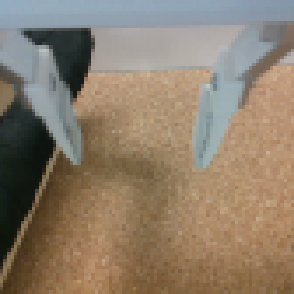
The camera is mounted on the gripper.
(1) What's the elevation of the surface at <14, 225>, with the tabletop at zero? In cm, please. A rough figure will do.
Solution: 15
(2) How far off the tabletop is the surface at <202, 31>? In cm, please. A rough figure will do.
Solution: 4
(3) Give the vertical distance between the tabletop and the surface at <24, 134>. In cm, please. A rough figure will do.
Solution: 16
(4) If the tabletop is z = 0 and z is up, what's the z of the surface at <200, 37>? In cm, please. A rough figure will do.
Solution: 3
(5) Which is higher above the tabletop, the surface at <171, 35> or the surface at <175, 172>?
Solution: surface at <171, 35>
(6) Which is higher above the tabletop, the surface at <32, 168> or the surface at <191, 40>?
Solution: surface at <32, 168>
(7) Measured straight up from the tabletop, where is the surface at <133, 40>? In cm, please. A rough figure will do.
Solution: 3
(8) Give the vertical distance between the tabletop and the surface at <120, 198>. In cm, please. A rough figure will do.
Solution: 0
